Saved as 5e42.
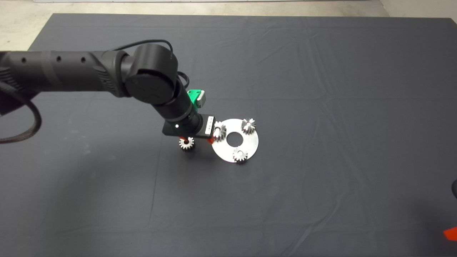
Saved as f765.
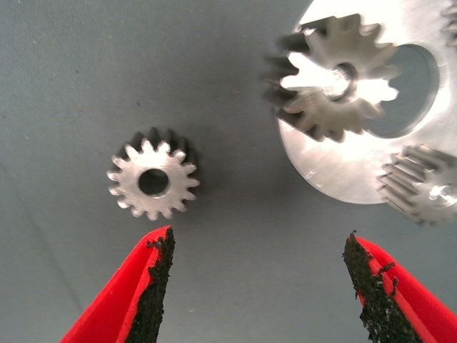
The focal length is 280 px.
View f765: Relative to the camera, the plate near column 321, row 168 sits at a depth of 6.8 in.
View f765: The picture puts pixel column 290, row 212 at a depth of 7.5 in.
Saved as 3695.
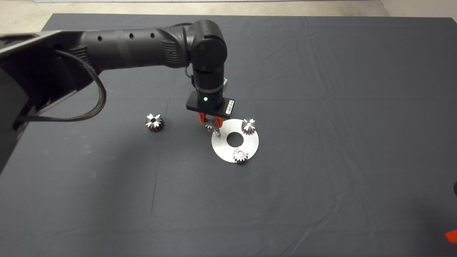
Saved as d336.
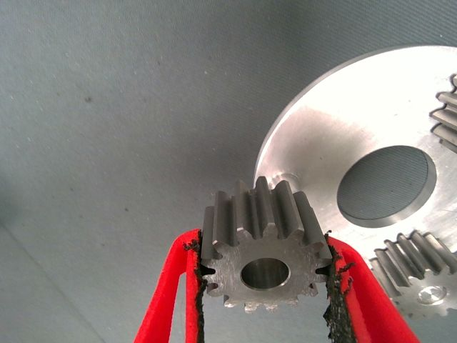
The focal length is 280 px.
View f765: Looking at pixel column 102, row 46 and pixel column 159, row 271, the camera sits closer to pixel column 159, row 271.
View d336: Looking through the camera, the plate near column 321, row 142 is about 5.3 in away.
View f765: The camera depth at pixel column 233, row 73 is 5.9 in.
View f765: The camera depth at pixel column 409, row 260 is 9.0 in.
